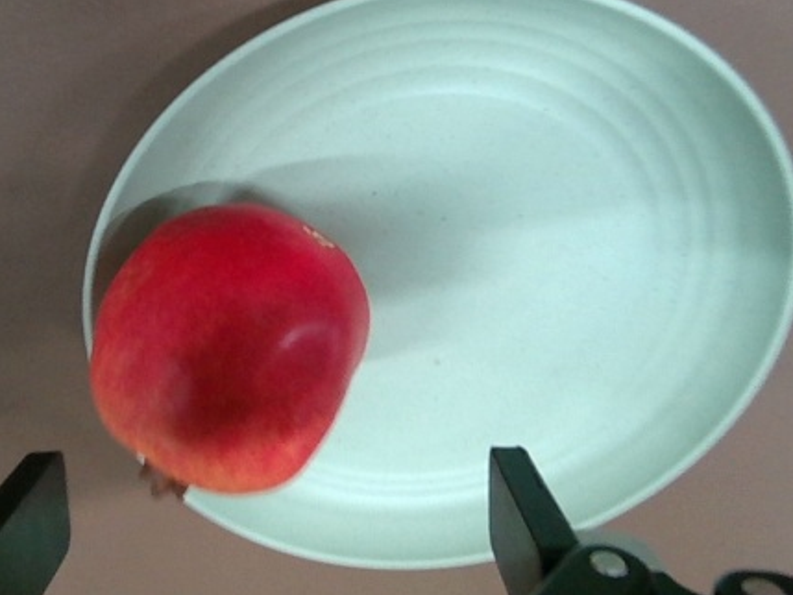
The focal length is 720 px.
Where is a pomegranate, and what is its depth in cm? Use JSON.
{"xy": [230, 339], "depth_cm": 17.3}
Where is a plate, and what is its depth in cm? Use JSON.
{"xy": [557, 191], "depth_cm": 22.8}
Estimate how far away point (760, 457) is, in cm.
29.7
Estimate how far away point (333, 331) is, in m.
0.190
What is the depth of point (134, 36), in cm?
20.4
